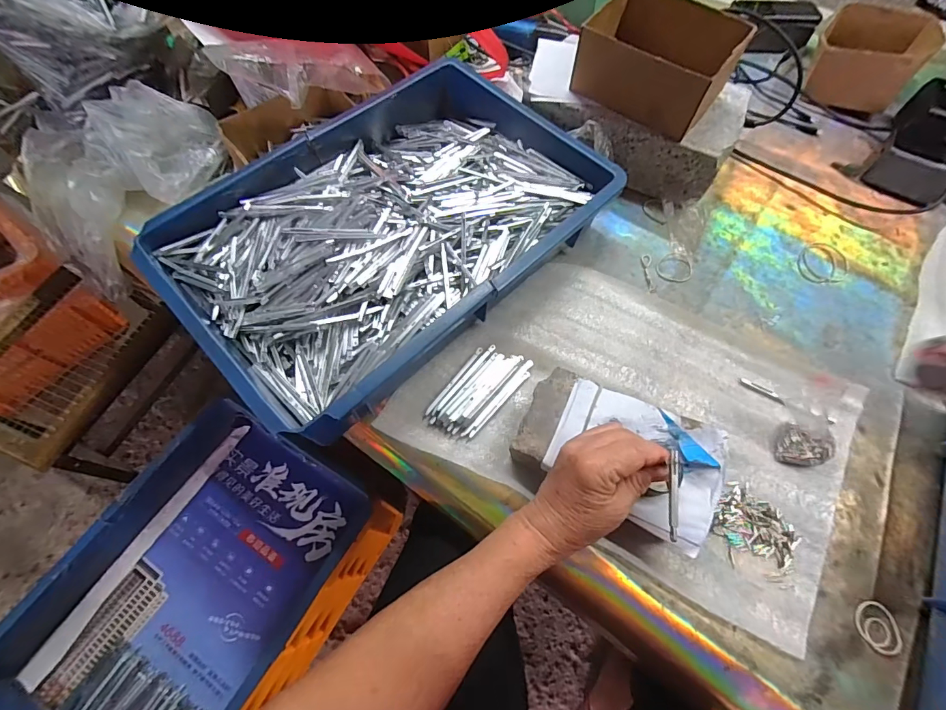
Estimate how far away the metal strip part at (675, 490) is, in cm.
28.9
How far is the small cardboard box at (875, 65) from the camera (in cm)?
61.9
